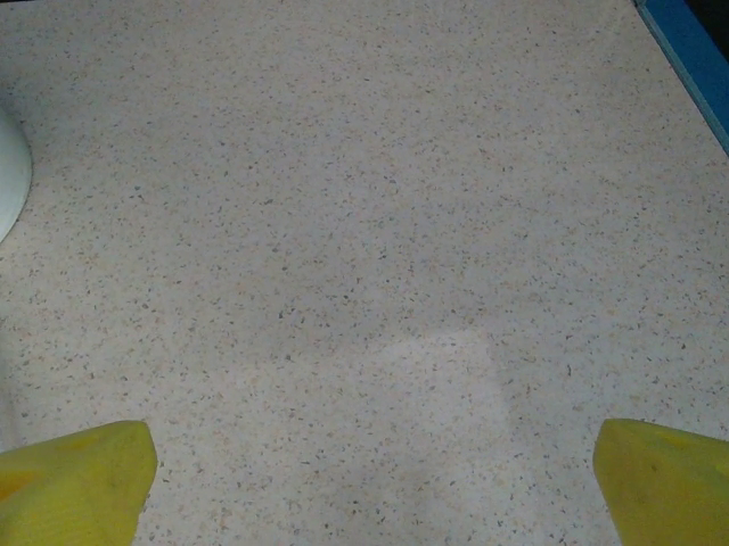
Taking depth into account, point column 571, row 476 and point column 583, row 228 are 184 millimetres apart.
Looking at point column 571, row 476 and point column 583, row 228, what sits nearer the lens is point column 571, row 476.
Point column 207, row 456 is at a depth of 277 millimetres.
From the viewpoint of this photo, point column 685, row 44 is 452 millimetres away.
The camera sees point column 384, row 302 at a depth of 322 millimetres.
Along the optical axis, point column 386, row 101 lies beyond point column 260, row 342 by 94 millimetres.
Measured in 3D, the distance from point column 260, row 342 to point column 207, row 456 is 78 millimetres.
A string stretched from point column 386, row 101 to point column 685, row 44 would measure 322 millimetres.
